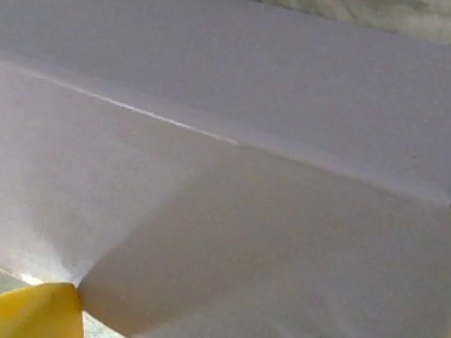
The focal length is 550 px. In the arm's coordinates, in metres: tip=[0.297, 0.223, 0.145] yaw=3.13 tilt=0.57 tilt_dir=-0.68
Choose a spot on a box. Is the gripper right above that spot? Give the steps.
Box: at (204, 165)
Where the gripper would land: (267, 302)
Gap right in the image ≈ 0.001 m
Gap up in the image ≈ 0.028 m
Image right, in the arm's axes = (cos(yaw), sin(yaw)) = (cos(3.13), sin(3.13)) = (-1.000, 0.012)
Image up, in the arm's axes = (-sin(yaw), cos(yaw)) = (-0.012, -1.000)
Move = gap right · image right + gap up · image up = 0.001 · (-1.000, 0.012) + 0.028 · (-0.012, -1.000) = (-0.001, -0.028) m
Target = tip + move = (0.297, 0.223) + (-0.001, -0.028) = (0.296, 0.195) m
Distance to move = √((-0.001)² + (-0.028)²) = 0.028 m
Lined up (within 0.02 m)? 0.028 ≥ 0.02, so no
